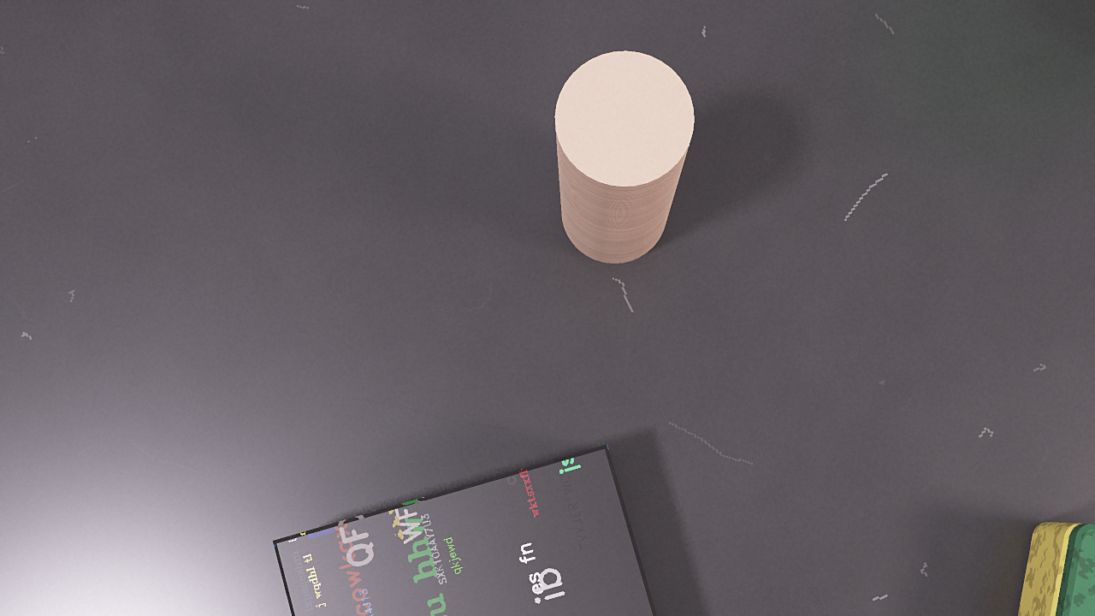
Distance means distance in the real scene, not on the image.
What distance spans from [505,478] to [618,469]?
1.47 inches

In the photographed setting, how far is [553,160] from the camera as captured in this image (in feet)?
1.086

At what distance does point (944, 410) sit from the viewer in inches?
12.66

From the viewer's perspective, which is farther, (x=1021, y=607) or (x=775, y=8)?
(x=775, y=8)

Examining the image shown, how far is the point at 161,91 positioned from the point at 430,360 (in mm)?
88

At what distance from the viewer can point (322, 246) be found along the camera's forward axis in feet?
1.082

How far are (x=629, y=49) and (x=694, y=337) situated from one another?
0.222ft

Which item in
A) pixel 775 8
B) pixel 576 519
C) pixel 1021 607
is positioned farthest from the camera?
pixel 775 8

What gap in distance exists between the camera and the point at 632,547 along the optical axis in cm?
29.1

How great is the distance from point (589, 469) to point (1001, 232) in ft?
0.361

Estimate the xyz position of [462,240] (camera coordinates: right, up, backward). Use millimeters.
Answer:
(-19, 15, -329)

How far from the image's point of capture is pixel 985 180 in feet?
1.077

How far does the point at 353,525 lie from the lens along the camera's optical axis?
293 millimetres

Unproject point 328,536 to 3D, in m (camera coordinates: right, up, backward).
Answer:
(-0.044, -0.045, -0.293)

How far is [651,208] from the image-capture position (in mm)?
274

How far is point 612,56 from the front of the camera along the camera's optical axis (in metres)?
0.251

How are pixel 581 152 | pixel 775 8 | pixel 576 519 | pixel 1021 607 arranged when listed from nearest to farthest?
1. pixel 581 152
2. pixel 576 519
3. pixel 1021 607
4. pixel 775 8

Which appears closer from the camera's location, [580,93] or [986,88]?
[580,93]

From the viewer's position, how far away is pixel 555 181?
0.330 m

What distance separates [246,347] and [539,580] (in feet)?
0.287

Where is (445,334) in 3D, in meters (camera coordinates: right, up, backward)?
(-0.023, -0.006, -0.326)

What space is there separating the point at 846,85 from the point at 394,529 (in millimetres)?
142
